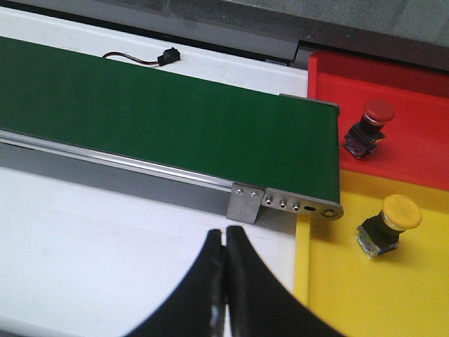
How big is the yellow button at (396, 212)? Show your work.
Real span ≈ 3.5 cm
Endpoints: (383, 212), (420, 212)
Span in the image = 420 − 383 = 37 px
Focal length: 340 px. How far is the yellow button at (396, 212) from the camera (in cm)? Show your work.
Depth = focal length × real span ÷ span in the image = 340 × 3.5 ÷ 37 = 32.2 cm
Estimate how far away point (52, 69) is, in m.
0.427
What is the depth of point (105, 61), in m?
0.446
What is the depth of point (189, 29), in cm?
59.8
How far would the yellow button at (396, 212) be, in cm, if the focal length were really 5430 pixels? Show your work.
Depth = focal length × real span ÷ span in the image = 5430 × 3.5 ÷ 37 = 513.6 cm
